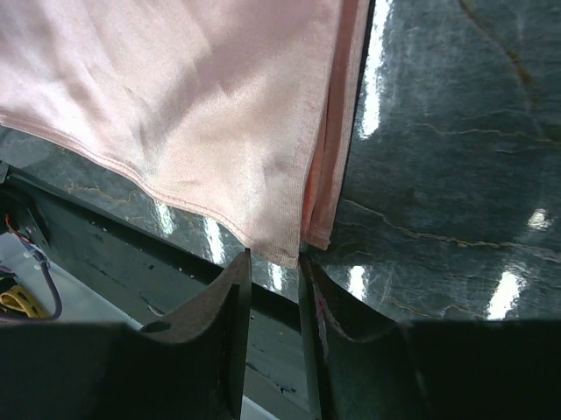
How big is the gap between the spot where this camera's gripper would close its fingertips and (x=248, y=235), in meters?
0.017

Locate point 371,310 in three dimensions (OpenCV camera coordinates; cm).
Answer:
(2.3, 2.5, 8.5)

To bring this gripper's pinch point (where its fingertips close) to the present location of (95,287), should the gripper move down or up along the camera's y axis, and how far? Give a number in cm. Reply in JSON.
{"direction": "down", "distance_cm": 6.2}

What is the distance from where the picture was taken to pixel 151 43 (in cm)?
13.6

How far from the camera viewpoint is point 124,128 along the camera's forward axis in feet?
0.579

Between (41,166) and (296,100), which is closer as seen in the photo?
(296,100)

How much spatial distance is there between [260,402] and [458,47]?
0.264 m

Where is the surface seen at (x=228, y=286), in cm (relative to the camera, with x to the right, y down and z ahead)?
(-1.5, 2.3, 10.2)

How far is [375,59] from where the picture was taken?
93 mm

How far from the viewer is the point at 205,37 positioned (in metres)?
0.119

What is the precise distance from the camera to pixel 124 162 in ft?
0.621

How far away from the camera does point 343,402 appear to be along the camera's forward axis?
0.066 metres

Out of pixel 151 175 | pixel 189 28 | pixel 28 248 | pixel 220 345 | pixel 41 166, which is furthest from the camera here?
pixel 28 248

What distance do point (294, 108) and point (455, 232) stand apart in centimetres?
6.4

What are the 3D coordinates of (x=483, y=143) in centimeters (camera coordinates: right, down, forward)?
(5.3, -1.8, 8.9)

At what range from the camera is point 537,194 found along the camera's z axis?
8.7 centimetres

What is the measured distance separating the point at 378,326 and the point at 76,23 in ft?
0.598

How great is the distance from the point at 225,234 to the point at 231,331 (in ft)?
0.302

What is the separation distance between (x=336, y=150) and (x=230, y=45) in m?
0.050

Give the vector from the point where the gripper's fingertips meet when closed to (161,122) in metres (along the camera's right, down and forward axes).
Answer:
(-0.051, -0.061, 0.006)

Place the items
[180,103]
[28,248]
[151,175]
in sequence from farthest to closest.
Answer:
1. [28,248]
2. [151,175]
3. [180,103]

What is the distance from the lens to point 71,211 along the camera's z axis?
0.999 feet

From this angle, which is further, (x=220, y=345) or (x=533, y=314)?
(x=533, y=314)

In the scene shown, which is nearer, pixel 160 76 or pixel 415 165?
pixel 415 165

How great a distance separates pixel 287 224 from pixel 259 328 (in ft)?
0.320

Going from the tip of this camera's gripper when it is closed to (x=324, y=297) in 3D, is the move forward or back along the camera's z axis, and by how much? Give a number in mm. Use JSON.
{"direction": "back", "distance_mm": 56}

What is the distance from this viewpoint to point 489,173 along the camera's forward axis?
9.2 cm
